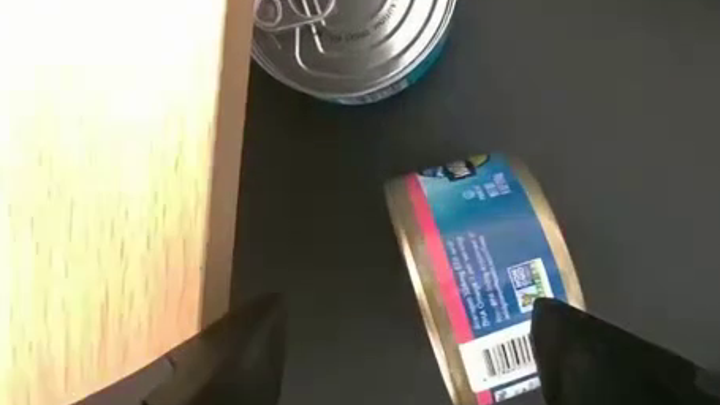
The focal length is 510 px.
At what distance from the camera does the spot at (644,46) appear? -> Maybe 19.9 cm.
I need to know: is the spot at (549,402) nearer the camera than the spot at (666,62) is? -> Yes
i need the depth for the spot at (306,299) -> 22.9 cm or so.
What's the depth of the spot at (464,8) in this frame? -> I'd estimate 21.0 cm.
How far back from the lens is the spot at (670,266)? -> I'd say 20.3 cm.
Let me know the depth of the spot at (461,60). -> About 21.1 cm.
